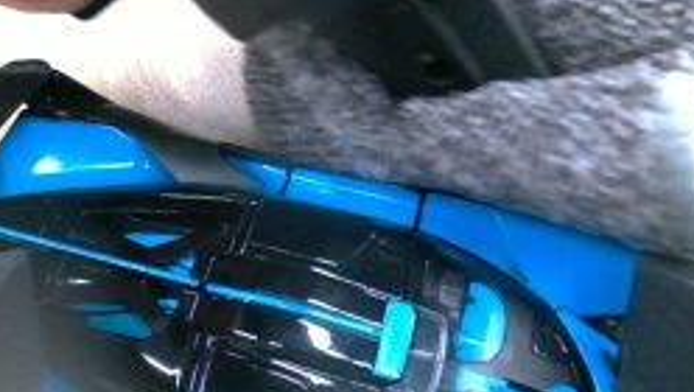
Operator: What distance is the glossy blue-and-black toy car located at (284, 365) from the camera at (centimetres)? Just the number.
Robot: 8.6
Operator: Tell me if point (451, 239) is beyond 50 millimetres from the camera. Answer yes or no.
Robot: yes
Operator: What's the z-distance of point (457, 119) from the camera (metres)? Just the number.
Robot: 0.098
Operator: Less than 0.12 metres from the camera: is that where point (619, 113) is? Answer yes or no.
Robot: yes
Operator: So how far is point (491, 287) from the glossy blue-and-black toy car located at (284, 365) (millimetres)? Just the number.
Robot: 38
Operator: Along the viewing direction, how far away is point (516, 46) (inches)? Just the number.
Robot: 4.1
